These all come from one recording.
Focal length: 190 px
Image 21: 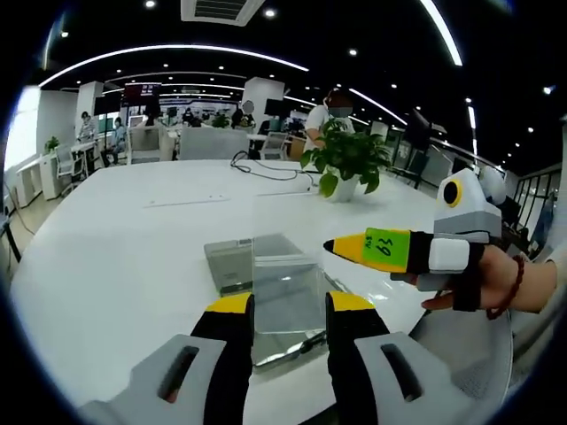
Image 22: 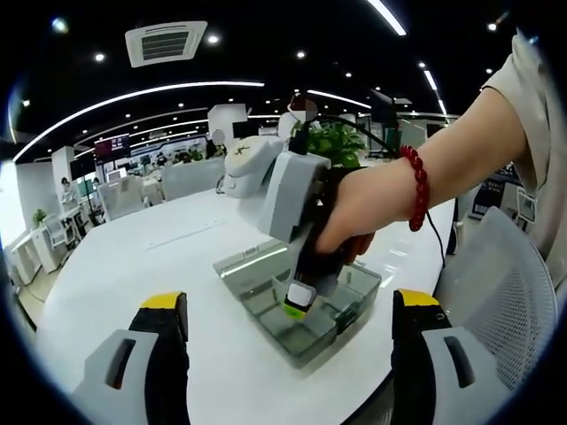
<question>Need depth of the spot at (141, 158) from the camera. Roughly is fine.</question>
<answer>176 in</answer>
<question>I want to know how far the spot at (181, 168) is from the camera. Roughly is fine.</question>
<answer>41 in</answer>
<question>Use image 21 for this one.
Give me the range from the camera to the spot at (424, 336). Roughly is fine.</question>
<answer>7 in</answer>
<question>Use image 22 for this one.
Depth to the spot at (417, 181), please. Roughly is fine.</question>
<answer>4 in</answer>
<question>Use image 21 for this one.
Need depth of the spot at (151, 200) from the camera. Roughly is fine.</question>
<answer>19 in</answer>
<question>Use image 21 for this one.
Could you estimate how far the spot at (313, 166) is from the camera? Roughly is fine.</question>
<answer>50 in</answer>
